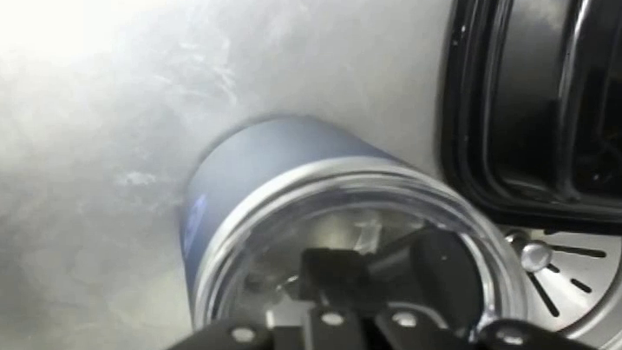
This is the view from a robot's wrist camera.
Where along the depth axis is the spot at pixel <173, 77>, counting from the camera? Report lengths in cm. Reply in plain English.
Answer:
Looking through the camera, the spot at pixel <173, 77> is about 25.7 cm away.
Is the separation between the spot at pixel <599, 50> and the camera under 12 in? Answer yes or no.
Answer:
yes
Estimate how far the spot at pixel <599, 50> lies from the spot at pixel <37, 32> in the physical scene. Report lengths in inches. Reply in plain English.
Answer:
In the real scene, the spot at pixel <37, 32> and the spot at pixel <599, 50> are separated by 8.0 in, point to point.
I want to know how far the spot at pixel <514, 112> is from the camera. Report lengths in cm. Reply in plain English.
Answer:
The distance between the lens and the spot at pixel <514, 112> is 25.8 cm.
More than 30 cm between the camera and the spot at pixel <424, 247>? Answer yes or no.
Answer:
no
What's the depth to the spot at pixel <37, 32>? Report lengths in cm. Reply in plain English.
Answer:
The spot at pixel <37, 32> sits 24.2 cm from the camera.
